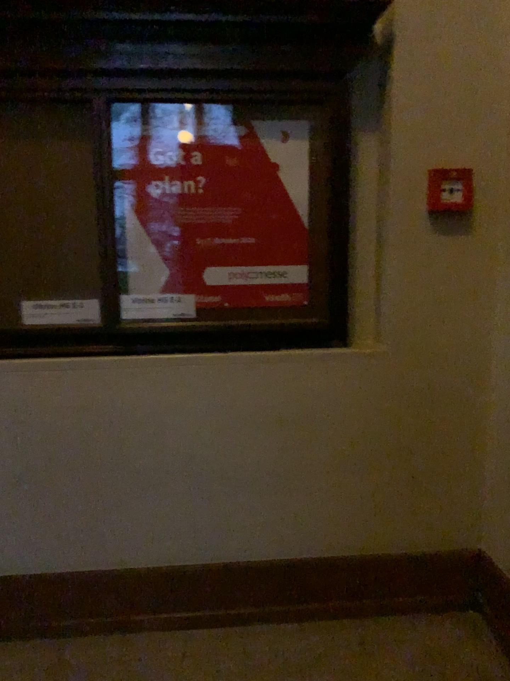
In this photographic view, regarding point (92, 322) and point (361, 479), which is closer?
point (92, 322)

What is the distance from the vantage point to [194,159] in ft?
6.22

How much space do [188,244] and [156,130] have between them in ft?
1.27

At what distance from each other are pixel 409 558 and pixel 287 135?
156 centimetres

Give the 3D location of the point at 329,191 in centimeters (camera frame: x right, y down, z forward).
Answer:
(25, -47, 187)

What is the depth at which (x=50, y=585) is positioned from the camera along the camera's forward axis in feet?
6.39

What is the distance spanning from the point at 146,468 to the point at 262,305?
686 millimetres

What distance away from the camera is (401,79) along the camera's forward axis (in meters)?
1.81

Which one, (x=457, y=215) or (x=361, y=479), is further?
(x=361, y=479)

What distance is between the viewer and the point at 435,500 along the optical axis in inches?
79.9

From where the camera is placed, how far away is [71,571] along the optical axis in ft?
6.43

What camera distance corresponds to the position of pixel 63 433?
188 centimetres

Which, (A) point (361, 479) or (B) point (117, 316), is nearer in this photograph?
(B) point (117, 316)

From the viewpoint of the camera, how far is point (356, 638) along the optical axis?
1896mm

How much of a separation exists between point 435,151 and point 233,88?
69 cm

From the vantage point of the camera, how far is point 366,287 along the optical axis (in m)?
2.04

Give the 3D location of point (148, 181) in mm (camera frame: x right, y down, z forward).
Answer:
(-355, -512, 1896)

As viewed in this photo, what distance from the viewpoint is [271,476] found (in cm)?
197

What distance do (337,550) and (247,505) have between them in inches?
14.7

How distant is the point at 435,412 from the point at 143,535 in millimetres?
1108

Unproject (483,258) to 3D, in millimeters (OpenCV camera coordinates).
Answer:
(774, -253, 1896)
